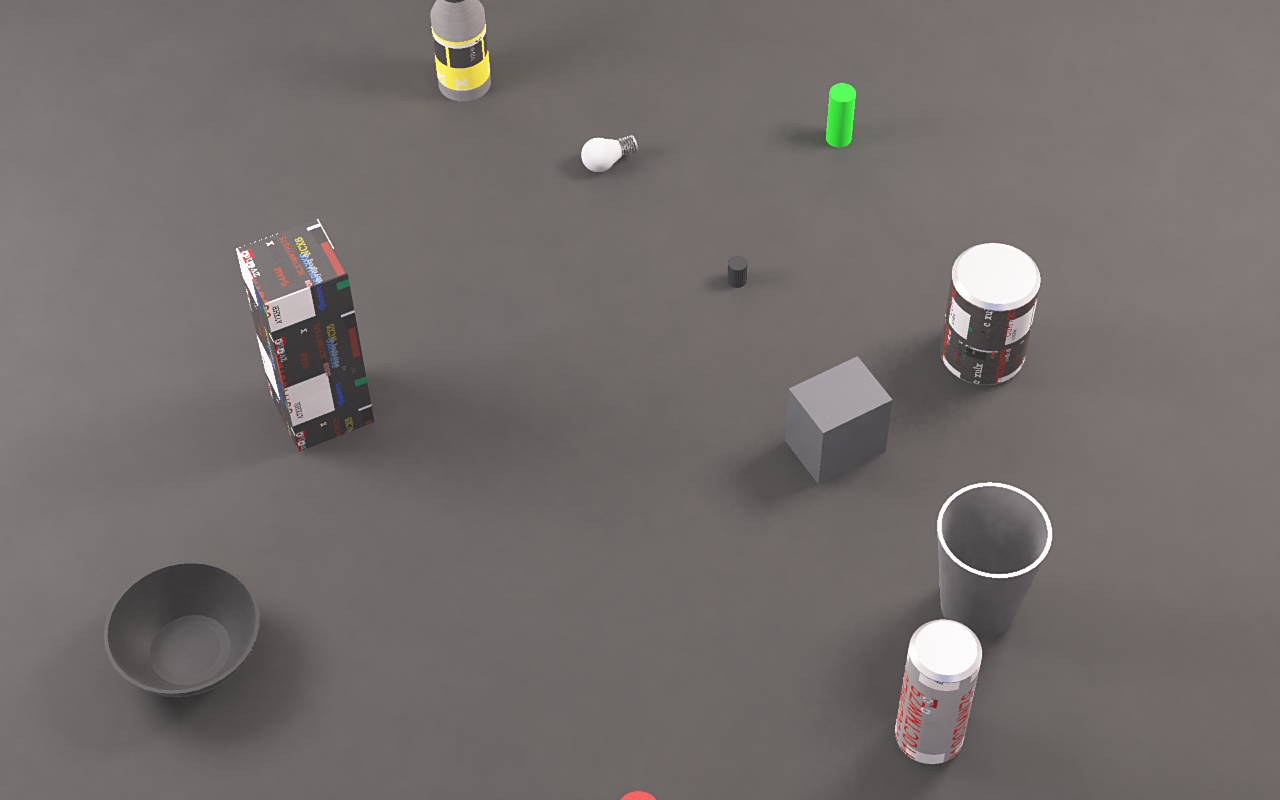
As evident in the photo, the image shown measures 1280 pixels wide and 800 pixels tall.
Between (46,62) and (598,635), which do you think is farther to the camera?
(46,62)

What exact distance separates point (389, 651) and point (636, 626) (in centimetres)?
19.9

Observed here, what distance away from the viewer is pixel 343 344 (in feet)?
5.937

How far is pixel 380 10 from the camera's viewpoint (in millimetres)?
2214

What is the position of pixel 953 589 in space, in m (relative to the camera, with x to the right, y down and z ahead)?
(0.244, 0.147, 1.724)

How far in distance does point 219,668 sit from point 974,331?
2.234ft

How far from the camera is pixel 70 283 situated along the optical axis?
200.4cm

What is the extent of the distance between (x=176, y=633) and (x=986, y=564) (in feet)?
2.148

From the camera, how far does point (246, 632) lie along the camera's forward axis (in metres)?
1.760

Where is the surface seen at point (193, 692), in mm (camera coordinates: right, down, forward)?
(-344, 225, 1706)

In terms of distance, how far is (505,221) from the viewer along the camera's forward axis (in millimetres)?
2043

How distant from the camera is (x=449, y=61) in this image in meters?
2.096

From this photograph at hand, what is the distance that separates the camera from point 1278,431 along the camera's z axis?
1.890m

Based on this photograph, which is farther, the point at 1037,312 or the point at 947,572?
the point at 1037,312

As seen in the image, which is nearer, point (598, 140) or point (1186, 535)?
point (1186, 535)

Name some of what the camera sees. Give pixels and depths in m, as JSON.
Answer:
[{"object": "box", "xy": [307, 333], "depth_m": 1.779}, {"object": "can", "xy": [989, 313], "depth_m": 1.841}]

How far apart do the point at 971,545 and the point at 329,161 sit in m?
0.727

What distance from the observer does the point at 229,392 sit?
6.324 feet
